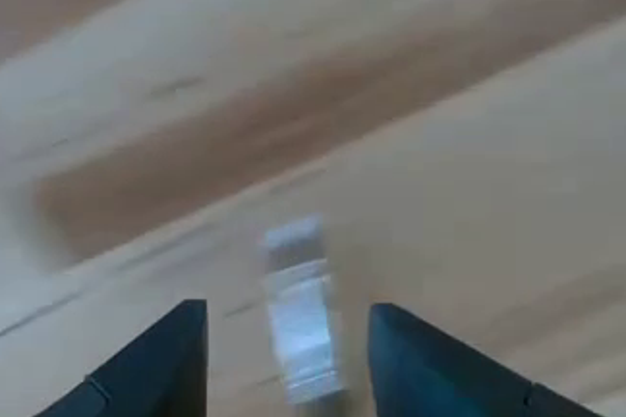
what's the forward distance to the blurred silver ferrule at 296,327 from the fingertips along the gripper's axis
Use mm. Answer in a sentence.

Counting only the direction the gripper points, the blurred silver ferrule at 296,327 is ahead of the jaw tips by 24 mm.

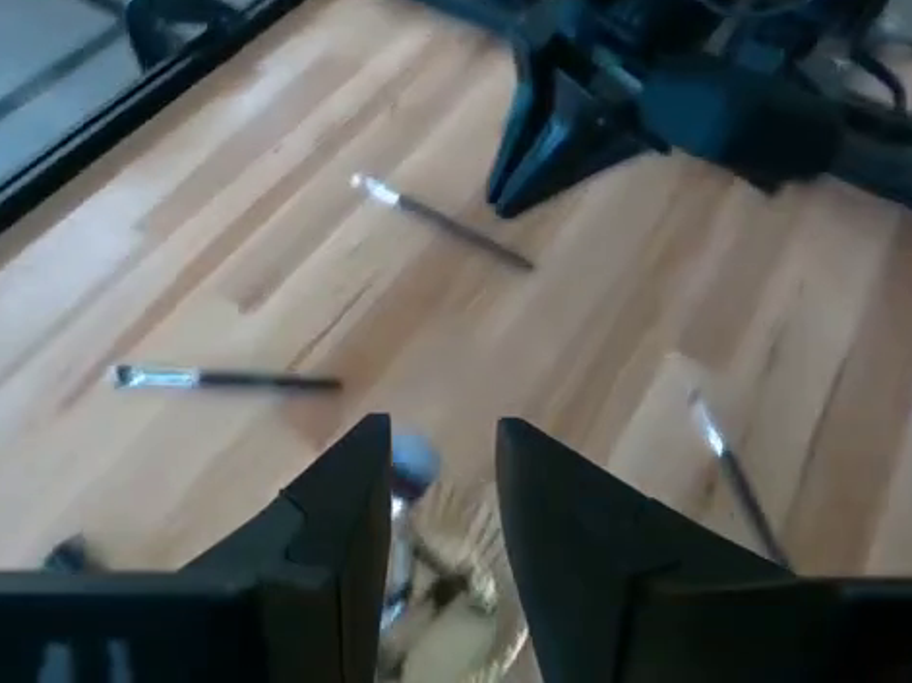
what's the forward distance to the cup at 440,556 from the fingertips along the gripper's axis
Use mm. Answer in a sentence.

Counting only the direction the gripper points, the cup at 440,556 is ahead of the jaw tips by 163 mm.

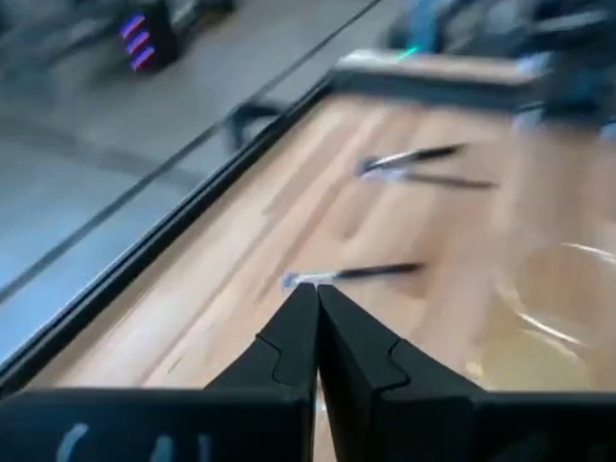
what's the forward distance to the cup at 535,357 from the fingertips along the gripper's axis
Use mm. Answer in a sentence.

Counting only the direction the gripper points, the cup at 535,357 is ahead of the jaw tips by 172 mm.

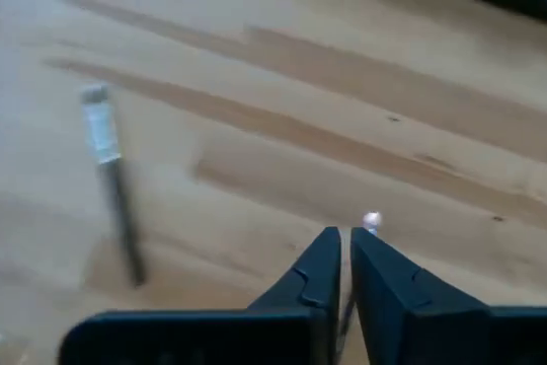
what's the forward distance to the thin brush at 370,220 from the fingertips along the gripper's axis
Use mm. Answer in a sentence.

Counting only the direction the gripper points, the thin brush at 370,220 is ahead of the jaw tips by 106 mm.

